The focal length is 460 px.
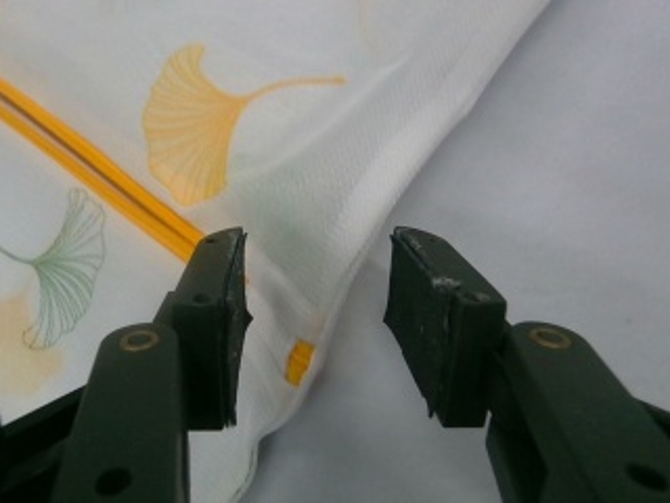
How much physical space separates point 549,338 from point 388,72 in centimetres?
8.8

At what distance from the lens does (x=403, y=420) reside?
0.12m

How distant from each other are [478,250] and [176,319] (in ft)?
0.28

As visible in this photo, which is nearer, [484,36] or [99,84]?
[484,36]

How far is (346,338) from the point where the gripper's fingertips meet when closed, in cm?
1.6

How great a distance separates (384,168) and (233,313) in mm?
50

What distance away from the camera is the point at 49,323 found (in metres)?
0.15

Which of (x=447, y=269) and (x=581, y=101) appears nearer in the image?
(x=447, y=269)

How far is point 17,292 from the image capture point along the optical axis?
156 mm

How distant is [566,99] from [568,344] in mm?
90

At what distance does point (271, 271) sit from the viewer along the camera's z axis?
0.406ft

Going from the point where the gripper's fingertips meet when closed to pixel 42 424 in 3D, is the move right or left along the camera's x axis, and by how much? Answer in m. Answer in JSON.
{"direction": "left", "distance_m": 0.039}

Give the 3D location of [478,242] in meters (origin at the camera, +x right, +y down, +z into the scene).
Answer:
(0.039, -0.003, 0.129)

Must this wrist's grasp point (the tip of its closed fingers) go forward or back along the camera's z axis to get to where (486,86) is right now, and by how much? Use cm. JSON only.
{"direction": "forward", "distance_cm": 2.0}

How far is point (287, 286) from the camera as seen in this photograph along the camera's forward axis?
4.69 inches

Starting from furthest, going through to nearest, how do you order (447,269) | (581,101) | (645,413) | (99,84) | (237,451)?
(99,84)
(581,101)
(237,451)
(447,269)
(645,413)

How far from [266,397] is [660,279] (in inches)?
3.91

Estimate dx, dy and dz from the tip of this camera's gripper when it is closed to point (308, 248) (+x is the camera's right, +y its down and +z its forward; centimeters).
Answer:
(-0.5, -0.7, 0.3)

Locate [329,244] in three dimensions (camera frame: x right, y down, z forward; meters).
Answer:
(-0.001, -0.002, 0.108)

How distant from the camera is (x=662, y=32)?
0.13 m

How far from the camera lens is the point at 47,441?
2.37 inches

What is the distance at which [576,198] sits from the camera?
0.13 metres

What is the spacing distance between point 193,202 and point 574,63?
4.72 inches

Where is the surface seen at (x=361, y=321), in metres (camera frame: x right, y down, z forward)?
(0.006, 0.018, 0.116)

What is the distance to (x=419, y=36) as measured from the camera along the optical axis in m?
0.13

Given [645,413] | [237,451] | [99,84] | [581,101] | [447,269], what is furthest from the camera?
[99,84]
